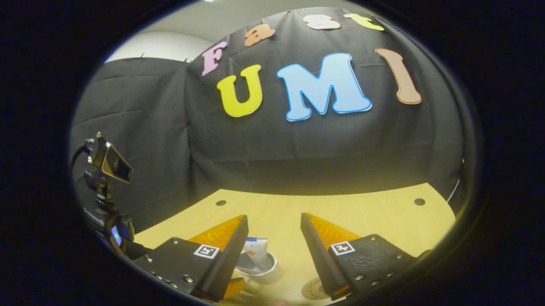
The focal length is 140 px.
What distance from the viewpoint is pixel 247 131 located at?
2.389 feet

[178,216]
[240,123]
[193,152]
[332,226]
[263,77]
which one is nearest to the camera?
[332,226]

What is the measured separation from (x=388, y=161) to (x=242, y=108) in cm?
78.7

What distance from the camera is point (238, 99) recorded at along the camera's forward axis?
720mm

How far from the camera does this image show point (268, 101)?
628 mm

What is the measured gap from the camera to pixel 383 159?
1.357ft

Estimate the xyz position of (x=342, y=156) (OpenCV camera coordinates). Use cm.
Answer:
(28.0, -0.3, 50.7)

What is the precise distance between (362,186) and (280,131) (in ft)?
1.539

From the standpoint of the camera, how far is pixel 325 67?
0.432 meters

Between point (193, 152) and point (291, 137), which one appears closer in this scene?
point (291, 137)

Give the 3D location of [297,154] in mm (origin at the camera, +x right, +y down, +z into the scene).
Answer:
(110, -13, 616)

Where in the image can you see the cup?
(262, 267)

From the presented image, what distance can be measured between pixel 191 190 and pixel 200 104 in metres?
0.779

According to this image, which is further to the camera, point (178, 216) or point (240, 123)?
point (240, 123)

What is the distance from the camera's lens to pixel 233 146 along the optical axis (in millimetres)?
797

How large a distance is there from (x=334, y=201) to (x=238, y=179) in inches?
23.22

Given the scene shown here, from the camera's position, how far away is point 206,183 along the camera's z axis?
0.975 m

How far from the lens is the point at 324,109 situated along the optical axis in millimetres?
501
